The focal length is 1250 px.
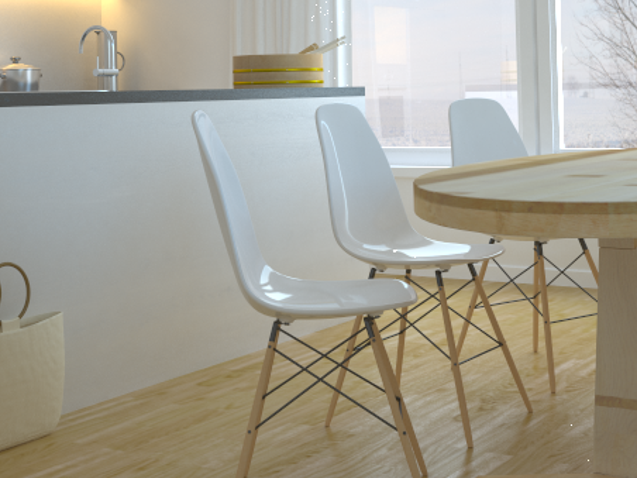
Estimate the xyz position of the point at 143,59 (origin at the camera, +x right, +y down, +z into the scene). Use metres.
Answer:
(-1.02, -1.03, 7.16)

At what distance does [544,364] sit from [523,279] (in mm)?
1748

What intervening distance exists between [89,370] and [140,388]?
0.84 feet

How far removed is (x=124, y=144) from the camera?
3954 millimetres

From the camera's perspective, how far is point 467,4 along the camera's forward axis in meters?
6.14

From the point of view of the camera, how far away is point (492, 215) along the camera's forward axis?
2401mm

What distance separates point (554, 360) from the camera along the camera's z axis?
4388mm

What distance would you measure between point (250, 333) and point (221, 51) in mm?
2653

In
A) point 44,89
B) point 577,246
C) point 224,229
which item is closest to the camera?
point 224,229

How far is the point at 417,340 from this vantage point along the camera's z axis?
477cm

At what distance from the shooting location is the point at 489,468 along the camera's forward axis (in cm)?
320

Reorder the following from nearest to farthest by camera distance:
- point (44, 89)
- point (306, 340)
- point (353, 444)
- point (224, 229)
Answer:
1. point (224, 229)
2. point (353, 444)
3. point (306, 340)
4. point (44, 89)

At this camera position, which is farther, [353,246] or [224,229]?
[353,246]

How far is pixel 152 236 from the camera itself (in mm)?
4102

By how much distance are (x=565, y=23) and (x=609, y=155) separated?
2.32m

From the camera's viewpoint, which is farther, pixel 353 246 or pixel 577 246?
pixel 577 246

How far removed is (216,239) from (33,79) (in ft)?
8.22

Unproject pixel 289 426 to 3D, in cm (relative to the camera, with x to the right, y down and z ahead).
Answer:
(-8, 52, 362)

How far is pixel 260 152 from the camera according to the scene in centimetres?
459

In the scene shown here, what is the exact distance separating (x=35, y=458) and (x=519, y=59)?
11.3 feet

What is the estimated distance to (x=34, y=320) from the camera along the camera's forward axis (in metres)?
3.62

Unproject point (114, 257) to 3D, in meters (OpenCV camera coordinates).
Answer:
(-0.64, 0.05, 3.95)

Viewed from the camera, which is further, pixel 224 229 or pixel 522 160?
pixel 522 160
